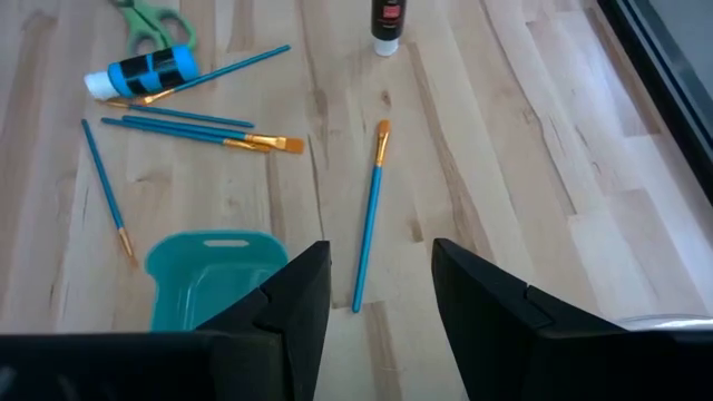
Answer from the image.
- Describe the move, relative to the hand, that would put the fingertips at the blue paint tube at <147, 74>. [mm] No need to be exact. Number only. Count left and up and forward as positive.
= [215, 45, 278]
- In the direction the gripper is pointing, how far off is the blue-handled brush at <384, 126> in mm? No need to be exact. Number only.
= 266
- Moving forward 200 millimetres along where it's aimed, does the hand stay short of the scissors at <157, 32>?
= yes
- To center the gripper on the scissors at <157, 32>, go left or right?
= left
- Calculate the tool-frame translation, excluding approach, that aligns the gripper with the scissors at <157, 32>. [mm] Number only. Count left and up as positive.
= [231, 87]
